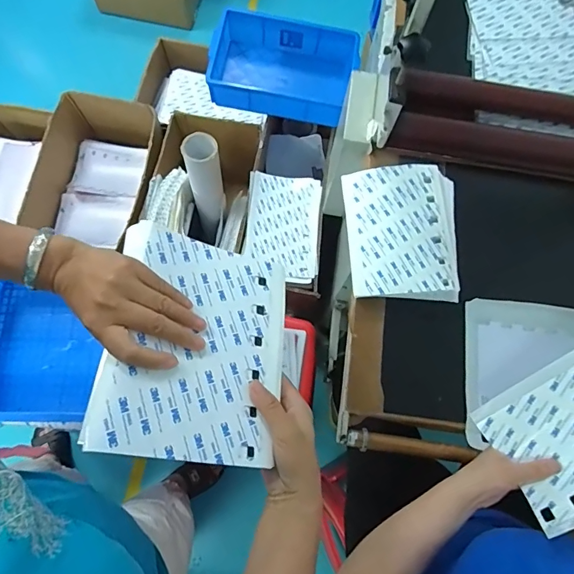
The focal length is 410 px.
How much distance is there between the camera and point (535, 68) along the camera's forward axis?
2.639 feet

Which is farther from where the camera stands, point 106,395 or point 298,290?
point 298,290

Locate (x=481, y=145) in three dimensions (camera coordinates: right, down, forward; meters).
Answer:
(0.355, -0.258, 0.741)

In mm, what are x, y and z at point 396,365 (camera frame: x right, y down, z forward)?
(177, 126, 658)

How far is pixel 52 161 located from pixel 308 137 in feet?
2.524

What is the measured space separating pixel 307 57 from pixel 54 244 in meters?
0.942

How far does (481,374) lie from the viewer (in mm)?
649

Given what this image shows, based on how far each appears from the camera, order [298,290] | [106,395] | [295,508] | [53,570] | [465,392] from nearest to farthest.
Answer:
[53,570] → [106,395] → [295,508] → [465,392] → [298,290]

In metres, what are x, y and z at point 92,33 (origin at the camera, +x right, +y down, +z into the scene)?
(-0.763, -0.994, 1.593)

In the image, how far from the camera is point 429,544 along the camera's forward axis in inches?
20.03

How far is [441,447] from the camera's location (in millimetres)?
613

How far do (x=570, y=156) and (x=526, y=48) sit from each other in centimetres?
26.4

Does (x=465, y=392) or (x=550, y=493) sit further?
(x=465, y=392)

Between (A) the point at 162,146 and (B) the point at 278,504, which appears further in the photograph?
(A) the point at 162,146

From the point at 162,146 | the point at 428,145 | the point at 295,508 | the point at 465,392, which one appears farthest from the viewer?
the point at 162,146

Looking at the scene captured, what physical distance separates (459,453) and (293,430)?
347mm

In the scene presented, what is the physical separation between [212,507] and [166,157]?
3.334ft

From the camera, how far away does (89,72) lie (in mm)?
1726

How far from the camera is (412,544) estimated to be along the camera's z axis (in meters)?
0.513

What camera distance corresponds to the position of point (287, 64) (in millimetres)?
1086

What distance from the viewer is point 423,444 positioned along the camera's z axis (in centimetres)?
61.7

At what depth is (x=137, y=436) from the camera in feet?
1.112

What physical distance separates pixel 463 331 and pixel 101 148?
3.705ft
